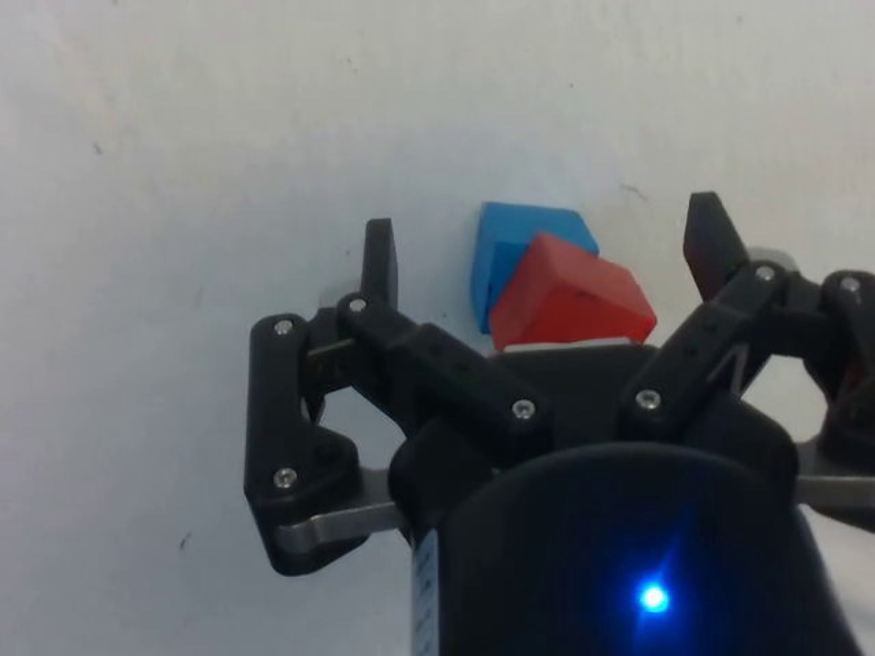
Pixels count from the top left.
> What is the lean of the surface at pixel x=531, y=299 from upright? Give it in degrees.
1°
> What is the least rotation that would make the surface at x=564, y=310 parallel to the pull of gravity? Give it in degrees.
89°
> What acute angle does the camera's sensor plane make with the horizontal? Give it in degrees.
29°
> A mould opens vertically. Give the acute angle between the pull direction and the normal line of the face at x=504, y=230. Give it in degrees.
90°
